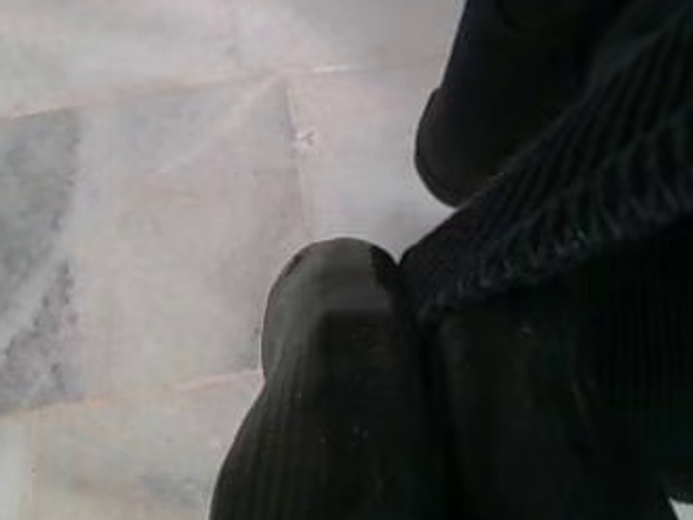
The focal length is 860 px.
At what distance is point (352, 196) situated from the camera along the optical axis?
714mm

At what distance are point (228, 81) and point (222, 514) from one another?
687mm

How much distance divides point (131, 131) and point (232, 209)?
0.109m

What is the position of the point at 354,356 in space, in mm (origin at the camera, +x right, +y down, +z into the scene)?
(1, 7, 66)

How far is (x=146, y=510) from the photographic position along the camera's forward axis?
26.92 inches

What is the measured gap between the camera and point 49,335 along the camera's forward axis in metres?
0.694

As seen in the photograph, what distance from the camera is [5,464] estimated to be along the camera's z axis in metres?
0.683

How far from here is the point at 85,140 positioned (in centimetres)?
71.1

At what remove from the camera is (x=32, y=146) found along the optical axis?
70.9 cm

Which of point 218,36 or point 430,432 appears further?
point 218,36

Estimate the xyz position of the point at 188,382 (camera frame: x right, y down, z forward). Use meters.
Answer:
(-0.127, 0.098, 0.694)

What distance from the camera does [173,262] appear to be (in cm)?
70.3

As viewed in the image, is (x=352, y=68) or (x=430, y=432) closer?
(x=430, y=432)

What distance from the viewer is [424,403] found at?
0.213 feet

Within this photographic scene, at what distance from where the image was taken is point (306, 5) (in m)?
0.731

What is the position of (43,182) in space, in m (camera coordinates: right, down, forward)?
(-0.254, -0.065, 0.706)

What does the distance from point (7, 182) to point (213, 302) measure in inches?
7.92

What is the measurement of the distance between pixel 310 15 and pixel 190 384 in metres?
0.329

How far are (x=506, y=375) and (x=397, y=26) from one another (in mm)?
702

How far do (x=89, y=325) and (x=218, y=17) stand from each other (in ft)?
0.927
